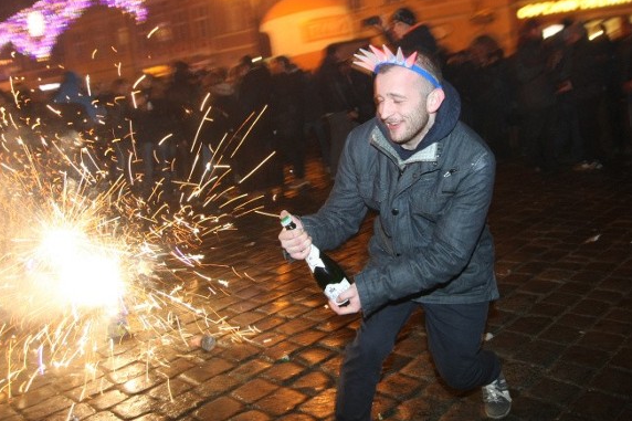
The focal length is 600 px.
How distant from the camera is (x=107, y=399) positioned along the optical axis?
4096mm

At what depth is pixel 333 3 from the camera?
97.6ft

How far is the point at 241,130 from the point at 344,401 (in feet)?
25.9

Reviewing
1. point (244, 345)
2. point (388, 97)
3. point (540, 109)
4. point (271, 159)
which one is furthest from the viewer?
point (271, 159)

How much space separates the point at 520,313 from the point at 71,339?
3616 millimetres

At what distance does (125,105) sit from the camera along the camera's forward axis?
11.0m

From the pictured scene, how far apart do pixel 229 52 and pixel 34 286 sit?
30.8m

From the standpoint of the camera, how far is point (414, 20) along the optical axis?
647 centimetres

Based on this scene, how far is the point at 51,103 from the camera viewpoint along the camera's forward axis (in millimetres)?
10954

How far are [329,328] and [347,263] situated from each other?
1578 mm

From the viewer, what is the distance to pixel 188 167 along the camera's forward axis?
1144 cm

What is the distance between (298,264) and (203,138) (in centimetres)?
518

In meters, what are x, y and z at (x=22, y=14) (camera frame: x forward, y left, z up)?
(23.90, 11.48, 7.68)

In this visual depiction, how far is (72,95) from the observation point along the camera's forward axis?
447 inches

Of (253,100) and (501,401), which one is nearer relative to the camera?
(501,401)

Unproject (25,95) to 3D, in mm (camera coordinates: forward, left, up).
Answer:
(10777, 5090, 2027)

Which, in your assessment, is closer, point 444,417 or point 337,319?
point 444,417

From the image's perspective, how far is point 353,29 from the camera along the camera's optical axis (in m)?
29.5

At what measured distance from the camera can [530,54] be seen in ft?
28.6

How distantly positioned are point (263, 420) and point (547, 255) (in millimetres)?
3360

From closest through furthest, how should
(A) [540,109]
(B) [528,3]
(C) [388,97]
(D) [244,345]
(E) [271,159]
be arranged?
(C) [388,97]
(D) [244,345]
(A) [540,109]
(E) [271,159]
(B) [528,3]

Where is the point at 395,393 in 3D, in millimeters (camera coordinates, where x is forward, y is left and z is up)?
(3720, -484, -1117)

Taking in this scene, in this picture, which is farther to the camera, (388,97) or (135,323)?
(135,323)
